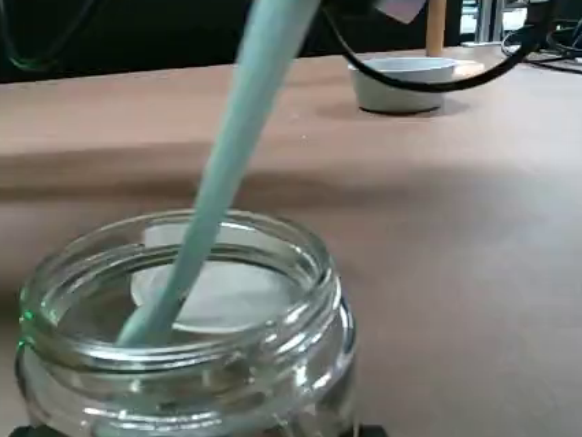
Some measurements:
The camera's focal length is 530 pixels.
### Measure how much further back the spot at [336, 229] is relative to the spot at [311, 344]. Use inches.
Approximately 7.8 inches.

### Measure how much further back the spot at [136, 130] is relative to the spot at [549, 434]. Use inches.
Approximately 17.4 inches.

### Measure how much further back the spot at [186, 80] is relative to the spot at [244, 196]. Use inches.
Approximately 24.4 inches.

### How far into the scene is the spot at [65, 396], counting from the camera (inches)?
Roughly 4.2 inches from the viewpoint.

